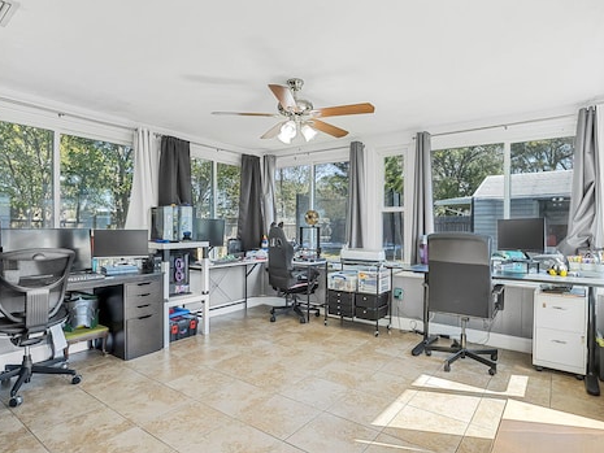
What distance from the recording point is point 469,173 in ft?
13.8

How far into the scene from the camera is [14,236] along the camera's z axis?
3125 mm

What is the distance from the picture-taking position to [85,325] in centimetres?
353

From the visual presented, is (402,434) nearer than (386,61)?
Yes

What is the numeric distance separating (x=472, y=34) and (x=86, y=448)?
3324 mm

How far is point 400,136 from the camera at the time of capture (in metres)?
4.56

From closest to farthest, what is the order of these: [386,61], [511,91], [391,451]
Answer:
[391,451], [386,61], [511,91]

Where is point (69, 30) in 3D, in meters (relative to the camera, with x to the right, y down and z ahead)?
(-1.42, -1.20, 2.31)

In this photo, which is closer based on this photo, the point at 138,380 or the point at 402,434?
the point at 402,434

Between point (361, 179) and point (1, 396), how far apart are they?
13.3 feet

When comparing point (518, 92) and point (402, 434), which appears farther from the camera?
point (518, 92)

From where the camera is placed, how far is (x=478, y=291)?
301cm

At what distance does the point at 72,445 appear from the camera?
6.84ft

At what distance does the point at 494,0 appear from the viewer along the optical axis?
1920 mm

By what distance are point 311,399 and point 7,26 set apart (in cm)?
306

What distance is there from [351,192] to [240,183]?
172 cm

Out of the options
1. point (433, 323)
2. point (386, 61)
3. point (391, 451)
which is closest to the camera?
point (391, 451)

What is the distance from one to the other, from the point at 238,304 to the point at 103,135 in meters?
2.75

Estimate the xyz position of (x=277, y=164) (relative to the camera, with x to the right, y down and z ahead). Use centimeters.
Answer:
(-38, -98, 579)

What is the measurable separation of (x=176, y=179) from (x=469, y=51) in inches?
133

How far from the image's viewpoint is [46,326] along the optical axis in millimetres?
2778

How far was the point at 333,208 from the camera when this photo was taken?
5.32 meters

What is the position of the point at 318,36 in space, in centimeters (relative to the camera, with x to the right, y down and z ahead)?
(11, -119, 232)
